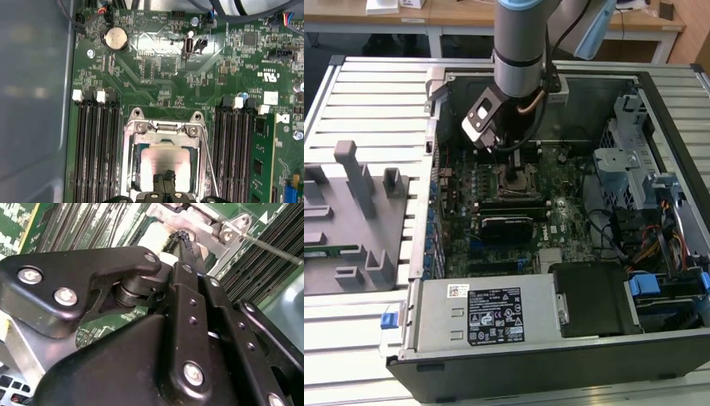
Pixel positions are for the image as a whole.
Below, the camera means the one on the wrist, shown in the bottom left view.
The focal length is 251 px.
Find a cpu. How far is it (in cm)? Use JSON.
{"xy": [155, 236], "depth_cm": 15.7}
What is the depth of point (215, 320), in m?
0.104
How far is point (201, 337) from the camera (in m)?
0.079
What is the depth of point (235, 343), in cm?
8.6
